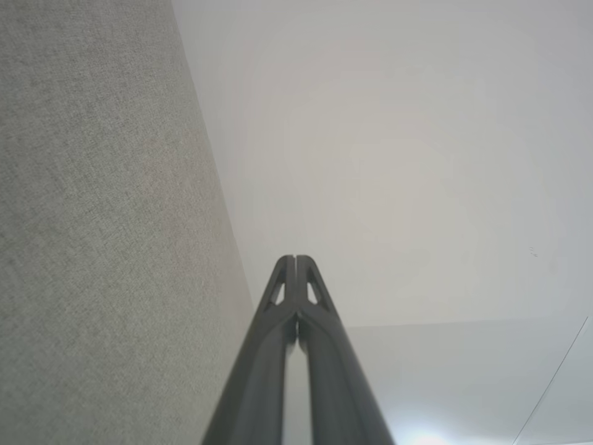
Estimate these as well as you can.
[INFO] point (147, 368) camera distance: 220 millimetres
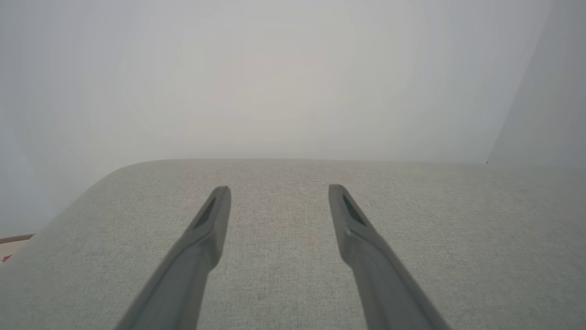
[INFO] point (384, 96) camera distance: 648 millimetres
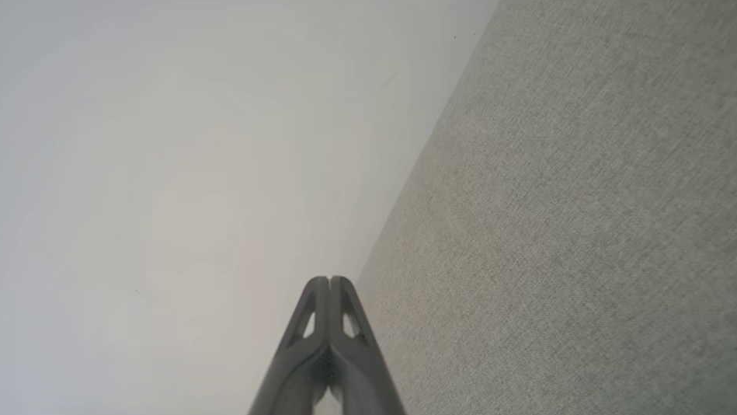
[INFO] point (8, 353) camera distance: 644 millimetres
